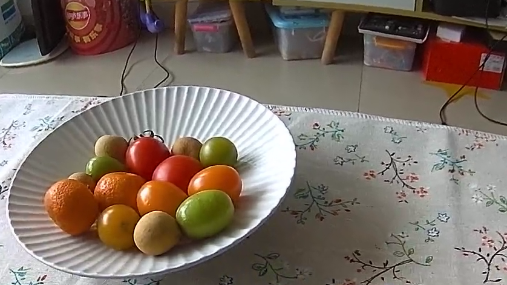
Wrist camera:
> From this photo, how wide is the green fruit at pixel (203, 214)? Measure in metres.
~0.033m.
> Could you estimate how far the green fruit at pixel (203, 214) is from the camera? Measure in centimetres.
~25.8cm.
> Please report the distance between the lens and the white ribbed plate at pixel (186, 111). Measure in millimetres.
~379mm.
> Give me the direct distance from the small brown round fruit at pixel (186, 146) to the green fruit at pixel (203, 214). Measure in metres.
~0.092m.
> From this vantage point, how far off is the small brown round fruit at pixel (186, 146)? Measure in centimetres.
~33.4cm.
